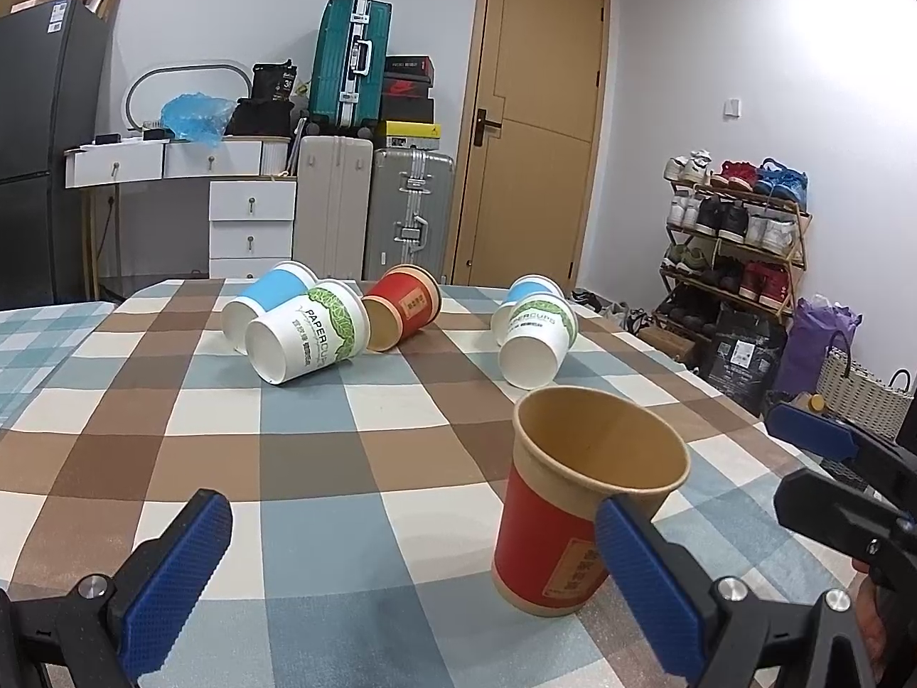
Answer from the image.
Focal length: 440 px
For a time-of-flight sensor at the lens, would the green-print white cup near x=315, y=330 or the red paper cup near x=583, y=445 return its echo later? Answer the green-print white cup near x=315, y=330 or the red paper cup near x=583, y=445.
the green-print white cup
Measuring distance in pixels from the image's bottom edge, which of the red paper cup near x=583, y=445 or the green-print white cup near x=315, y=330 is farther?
the green-print white cup
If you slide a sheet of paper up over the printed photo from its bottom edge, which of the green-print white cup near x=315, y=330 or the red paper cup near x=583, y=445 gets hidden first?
the red paper cup
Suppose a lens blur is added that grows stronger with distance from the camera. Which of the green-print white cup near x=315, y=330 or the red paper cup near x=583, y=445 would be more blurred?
the green-print white cup
